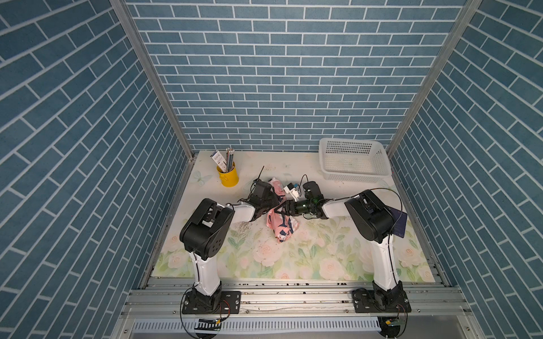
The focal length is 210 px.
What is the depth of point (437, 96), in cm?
89.4
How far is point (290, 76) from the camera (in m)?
0.907
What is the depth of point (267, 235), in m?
0.918
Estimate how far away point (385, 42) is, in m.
0.816
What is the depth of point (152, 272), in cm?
82.9
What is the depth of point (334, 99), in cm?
99.7
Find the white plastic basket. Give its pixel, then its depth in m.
(346, 160), 1.214 m
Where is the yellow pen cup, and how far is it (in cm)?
(229, 178), 102.3 cm
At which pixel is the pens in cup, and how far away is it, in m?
(229, 152), 1.001 m
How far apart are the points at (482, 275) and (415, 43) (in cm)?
86.8
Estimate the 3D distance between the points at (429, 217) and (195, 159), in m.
1.236
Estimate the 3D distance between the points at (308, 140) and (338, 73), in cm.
38.3
